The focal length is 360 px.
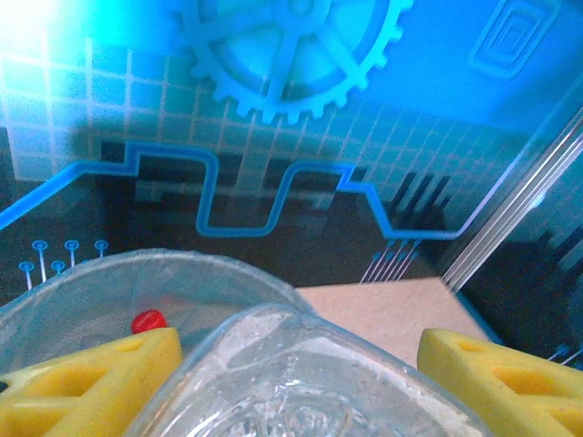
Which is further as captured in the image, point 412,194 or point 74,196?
point 412,194

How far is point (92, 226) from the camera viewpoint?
0.480 meters

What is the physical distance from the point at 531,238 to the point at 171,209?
73.0cm

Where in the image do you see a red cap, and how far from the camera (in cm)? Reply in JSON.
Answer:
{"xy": [149, 320], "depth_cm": 32.6}

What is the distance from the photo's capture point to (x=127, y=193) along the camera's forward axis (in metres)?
0.467

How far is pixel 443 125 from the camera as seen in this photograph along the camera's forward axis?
577mm

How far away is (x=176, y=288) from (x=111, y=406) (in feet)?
0.926

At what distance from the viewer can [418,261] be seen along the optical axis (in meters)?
0.829

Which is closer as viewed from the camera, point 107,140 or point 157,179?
point 107,140

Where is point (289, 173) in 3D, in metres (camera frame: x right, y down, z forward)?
(-0.003, -0.067, 0.536)

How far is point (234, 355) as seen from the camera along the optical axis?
0.239 feet

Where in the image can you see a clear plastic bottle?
(309,382)

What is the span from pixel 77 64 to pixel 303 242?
16.86 inches

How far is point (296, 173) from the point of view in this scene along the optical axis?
541 mm

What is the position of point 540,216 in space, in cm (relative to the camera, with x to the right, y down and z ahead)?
(52.2, -0.4, 73.5)

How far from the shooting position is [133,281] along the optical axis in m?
0.311

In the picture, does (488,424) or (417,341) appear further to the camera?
(417,341)

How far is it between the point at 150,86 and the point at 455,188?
1.884 feet

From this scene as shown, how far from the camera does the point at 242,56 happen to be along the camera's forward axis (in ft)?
1.332
